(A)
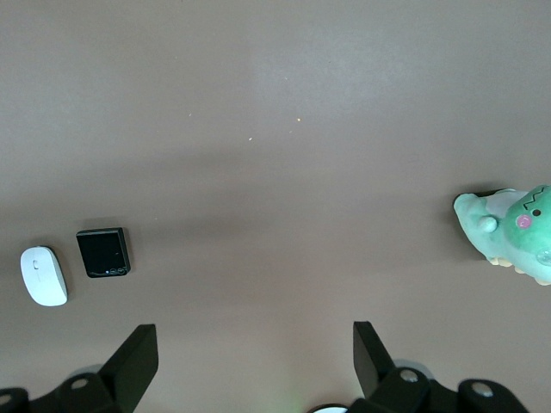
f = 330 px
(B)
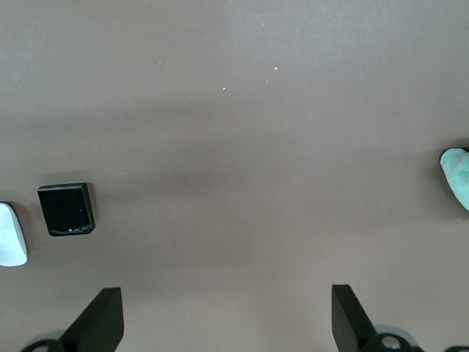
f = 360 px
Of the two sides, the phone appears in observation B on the left.
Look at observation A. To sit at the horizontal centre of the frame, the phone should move right.
